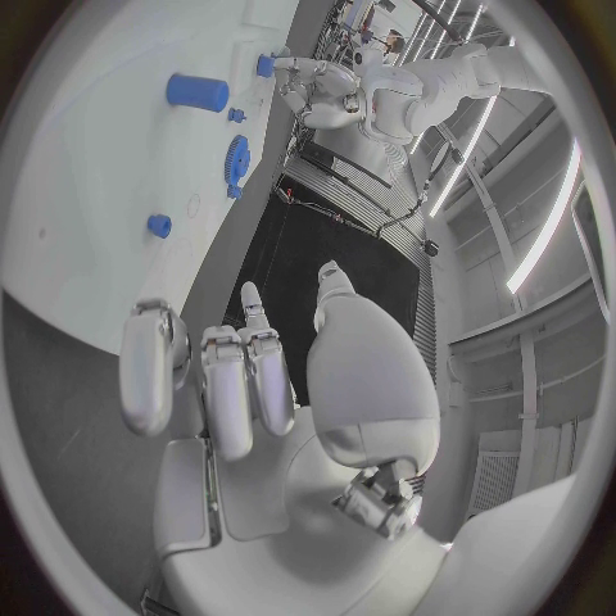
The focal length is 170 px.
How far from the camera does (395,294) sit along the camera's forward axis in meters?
1.21

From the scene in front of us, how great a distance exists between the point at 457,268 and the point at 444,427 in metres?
1.94

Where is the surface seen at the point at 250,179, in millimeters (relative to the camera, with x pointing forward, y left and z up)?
(340, 117, 235)

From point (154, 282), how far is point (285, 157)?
0.77 m

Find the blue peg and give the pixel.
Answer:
(265, 66)

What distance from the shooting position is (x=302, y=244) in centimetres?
99.5

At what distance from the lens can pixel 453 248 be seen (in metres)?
2.18

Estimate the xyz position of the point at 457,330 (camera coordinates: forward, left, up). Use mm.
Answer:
(1683, -1984, -227)

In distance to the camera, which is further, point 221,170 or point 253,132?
point 253,132

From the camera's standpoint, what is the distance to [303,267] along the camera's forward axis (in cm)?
98.3

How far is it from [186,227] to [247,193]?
23.5cm

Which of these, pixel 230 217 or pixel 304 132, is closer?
pixel 230 217

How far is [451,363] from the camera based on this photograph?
1.47m

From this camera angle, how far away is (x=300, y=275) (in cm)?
97.3

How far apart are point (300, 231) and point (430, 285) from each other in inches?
62.89

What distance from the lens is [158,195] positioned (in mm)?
98

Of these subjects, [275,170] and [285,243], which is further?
[285,243]

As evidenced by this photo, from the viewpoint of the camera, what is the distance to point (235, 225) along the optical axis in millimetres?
355
